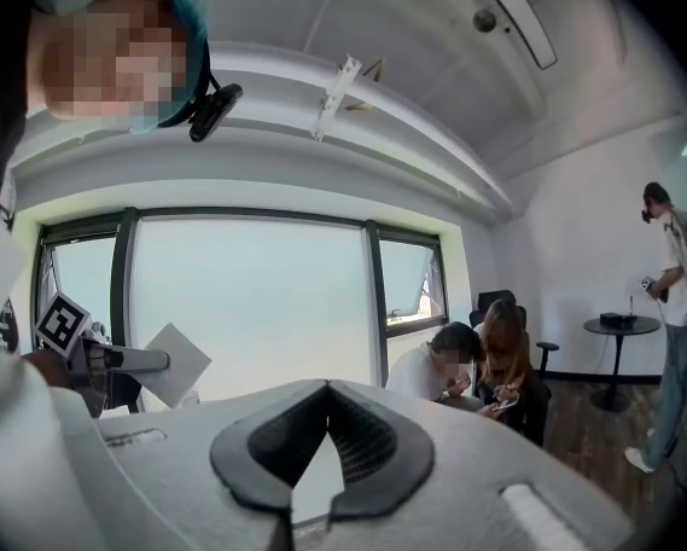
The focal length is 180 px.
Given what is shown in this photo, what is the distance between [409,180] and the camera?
4.200ft

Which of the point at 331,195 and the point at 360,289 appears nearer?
the point at 331,195

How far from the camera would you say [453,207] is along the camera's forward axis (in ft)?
5.378

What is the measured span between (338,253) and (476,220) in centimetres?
175.4

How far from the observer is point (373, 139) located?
0.855m

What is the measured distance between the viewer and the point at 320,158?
999 millimetres

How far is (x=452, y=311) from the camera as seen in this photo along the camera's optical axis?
1661 millimetres

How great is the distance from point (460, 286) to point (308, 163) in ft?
5.385

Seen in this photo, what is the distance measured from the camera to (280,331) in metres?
1.064

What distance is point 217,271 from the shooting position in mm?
947

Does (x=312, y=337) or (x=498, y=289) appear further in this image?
(x=498, y=289)

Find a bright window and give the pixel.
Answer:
(250,305)

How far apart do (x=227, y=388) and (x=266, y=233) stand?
1005 mm

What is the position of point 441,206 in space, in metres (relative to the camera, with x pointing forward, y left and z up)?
(1.521, -0.888, 0.634)

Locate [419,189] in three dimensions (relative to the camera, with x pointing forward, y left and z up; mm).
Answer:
(1390, -627, 711)

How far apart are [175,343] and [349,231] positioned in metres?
1.352

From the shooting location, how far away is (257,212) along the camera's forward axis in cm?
104.9

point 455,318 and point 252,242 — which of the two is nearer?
point 252,242
